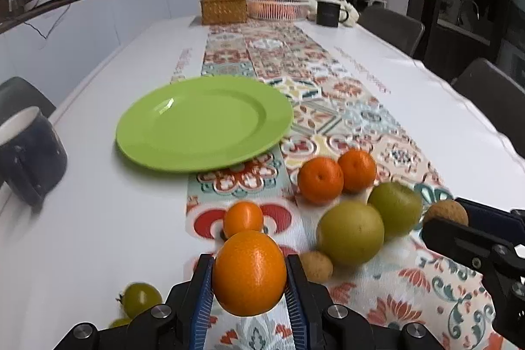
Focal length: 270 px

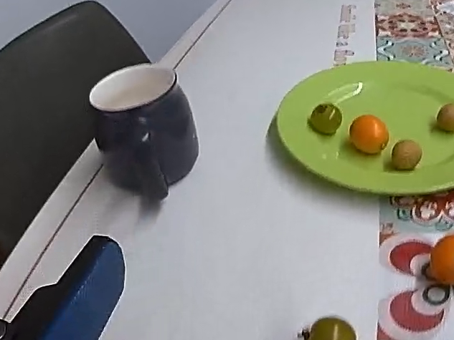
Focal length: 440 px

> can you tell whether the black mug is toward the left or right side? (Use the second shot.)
left
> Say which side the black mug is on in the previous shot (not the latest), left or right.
left
